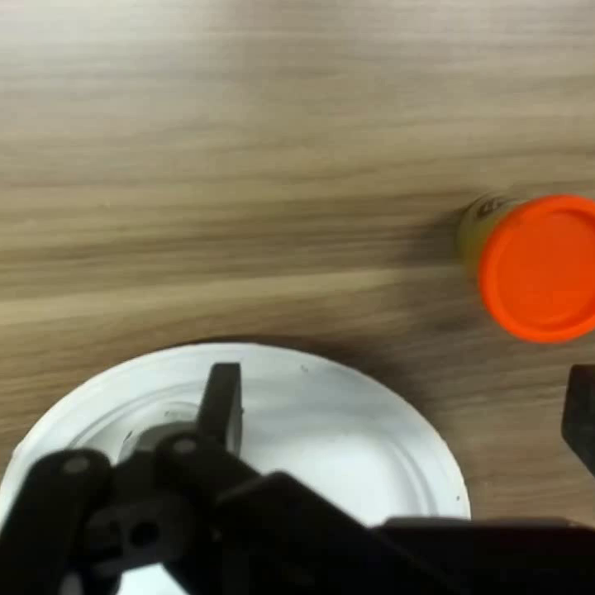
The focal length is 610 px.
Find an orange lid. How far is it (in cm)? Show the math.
Location: (558, 250)
Edges: (555, 195), (555, 341)
Apparent size = 341 - 195 = 146 px
Physical size: about 5.2 cm
Distance from the camera = focal length * physical size / apparent size = 610 * 5.2 / 146 = 21.7 cm
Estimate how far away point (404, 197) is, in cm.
25.1
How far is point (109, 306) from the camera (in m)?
0.261
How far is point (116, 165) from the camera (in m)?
0.243
